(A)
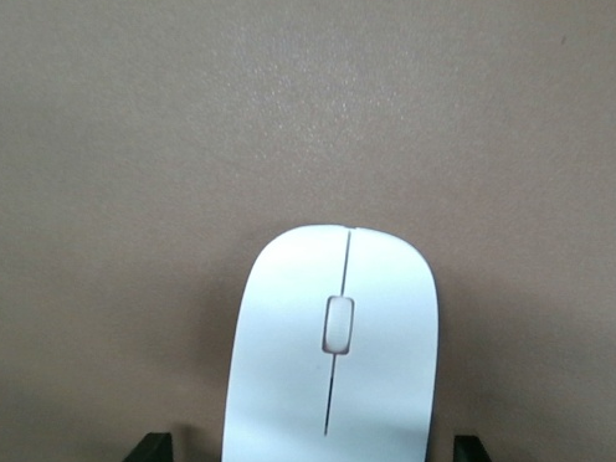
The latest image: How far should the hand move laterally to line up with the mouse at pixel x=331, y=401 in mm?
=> Right by 7 mm.
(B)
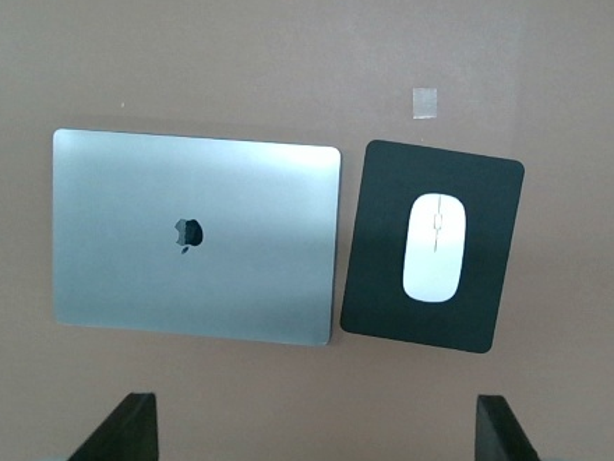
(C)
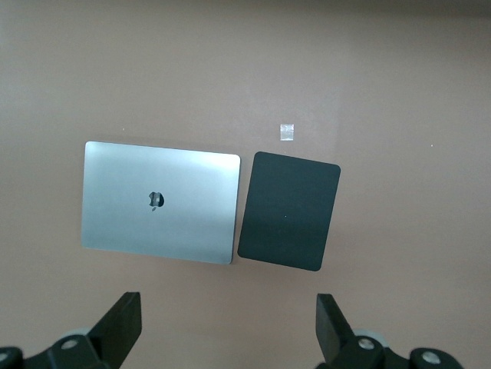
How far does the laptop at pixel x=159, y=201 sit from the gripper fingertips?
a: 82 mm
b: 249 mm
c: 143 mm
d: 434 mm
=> d
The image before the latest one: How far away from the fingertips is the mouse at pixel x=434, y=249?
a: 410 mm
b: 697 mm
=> a
